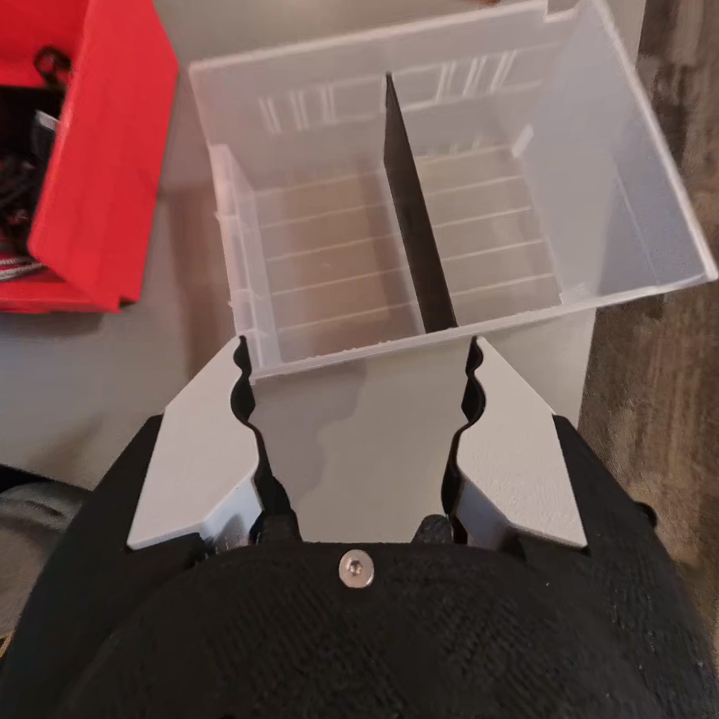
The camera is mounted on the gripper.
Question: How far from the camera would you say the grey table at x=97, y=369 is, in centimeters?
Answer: 27.0 centimeters

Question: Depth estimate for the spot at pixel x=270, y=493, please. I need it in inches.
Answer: 9.8 inches

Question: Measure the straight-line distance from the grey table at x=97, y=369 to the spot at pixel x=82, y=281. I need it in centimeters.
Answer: 9.5 centimeters

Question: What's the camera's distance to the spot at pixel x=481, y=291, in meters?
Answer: 0.278 meters

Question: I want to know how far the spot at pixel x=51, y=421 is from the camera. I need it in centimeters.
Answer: 26.3 centimeters

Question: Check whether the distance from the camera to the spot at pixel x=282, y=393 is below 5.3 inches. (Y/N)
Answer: N

